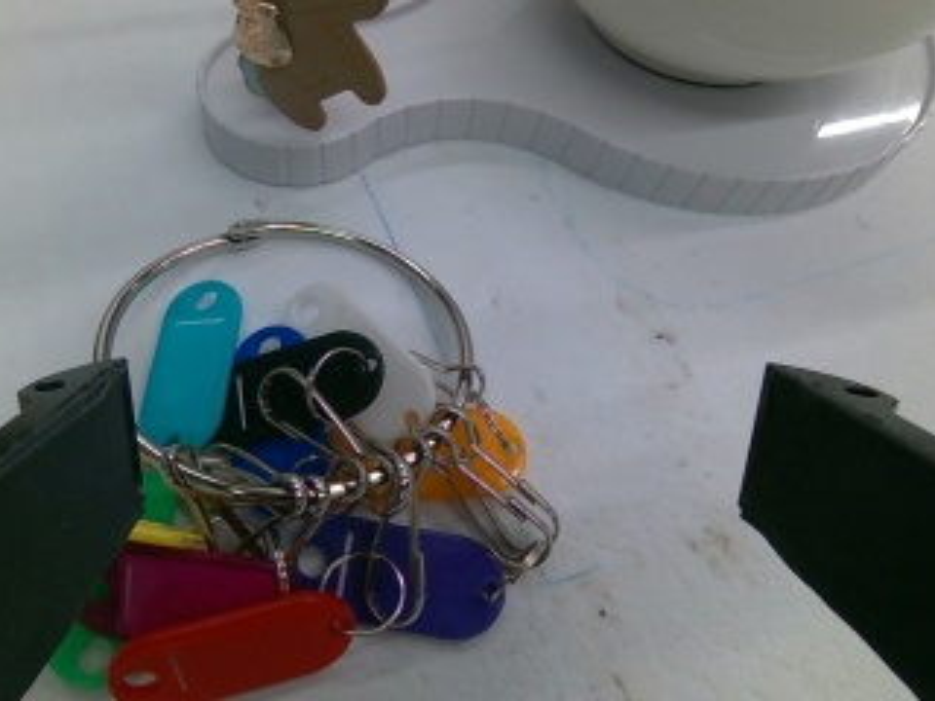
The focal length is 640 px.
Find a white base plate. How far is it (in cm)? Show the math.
Location: (635, 138)
Endpoints: (197, 78), (920, 126)
Size in the image = sqrt((920 - 197)^2 + (126 - 78)^2) = 725 px
Physical size ≈ 22.8 cm
Depth = focal length * physical size / size in the image = 640 * 22.8 / 725 = 20.1 cm
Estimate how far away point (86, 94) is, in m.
0.20
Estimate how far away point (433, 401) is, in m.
0.15
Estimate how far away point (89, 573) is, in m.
0.07
